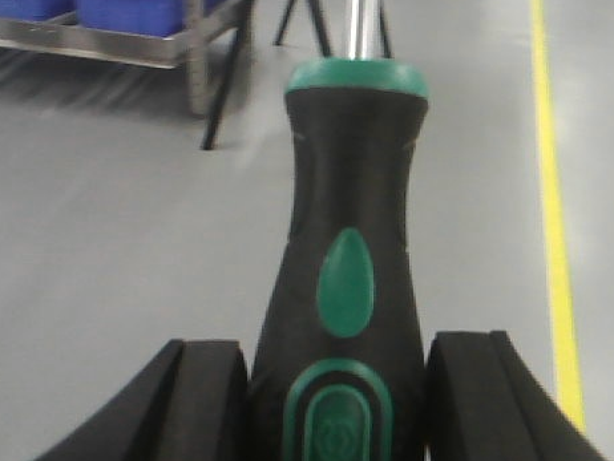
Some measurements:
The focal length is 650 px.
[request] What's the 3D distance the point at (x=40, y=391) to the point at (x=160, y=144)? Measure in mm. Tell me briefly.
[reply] 1078 millimetres
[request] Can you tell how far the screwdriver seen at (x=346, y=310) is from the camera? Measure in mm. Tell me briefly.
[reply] Around 104 millimetres.
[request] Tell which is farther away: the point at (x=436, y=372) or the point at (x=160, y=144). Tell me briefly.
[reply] I think the point at (x=160, y=144).
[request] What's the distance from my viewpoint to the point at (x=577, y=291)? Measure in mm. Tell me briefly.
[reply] 1762 millimetres, roughly.
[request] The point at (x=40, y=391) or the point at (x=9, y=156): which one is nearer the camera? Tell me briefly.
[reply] Should be the point at (x=40, y=391).
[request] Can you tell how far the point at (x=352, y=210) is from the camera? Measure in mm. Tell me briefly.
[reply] It's about 110 millimetres away.
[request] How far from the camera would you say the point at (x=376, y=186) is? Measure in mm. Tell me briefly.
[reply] Around 111 millimetres.
